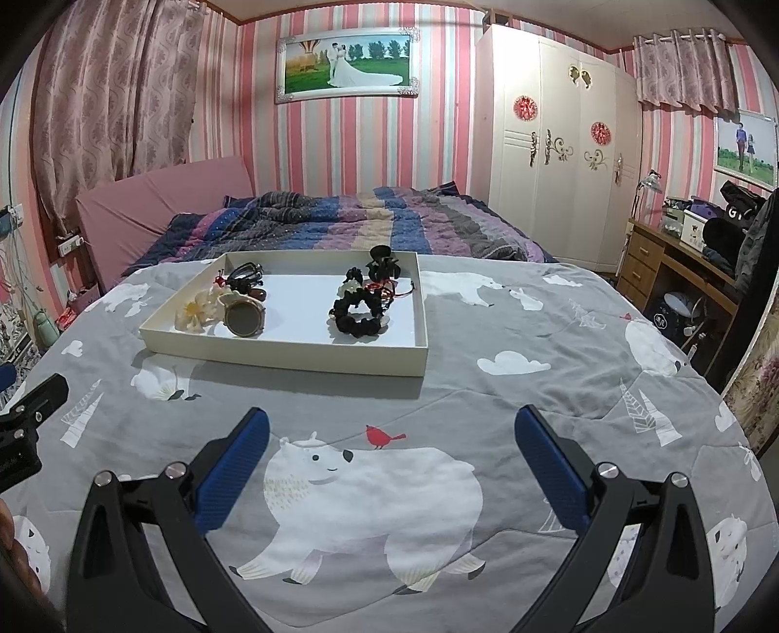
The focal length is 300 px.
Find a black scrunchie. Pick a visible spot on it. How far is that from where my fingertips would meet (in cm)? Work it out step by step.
Where the fingertips would meet: at (392, 402), depth ≈ 12.9 cm
Black scrunchie: at (361, 328), depth ≈ 32.0 cm
Ahead = object depth - fingertip depth = 32.0 - 12.9 = 19.1 cm
Right of the fingertips ≈ -3.3 cm
Down from the fingertips ≈ -2.8 cm
Straight-line distance = √(ahead² + right² + down²) = √(19.1² + (-3.3)² + (-2.8)²) = 19.6 cm
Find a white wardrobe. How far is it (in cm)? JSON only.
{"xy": [555, 155], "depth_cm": 190.7}
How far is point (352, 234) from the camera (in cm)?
136.9
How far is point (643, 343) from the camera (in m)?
0.309
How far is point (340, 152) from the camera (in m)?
2.506
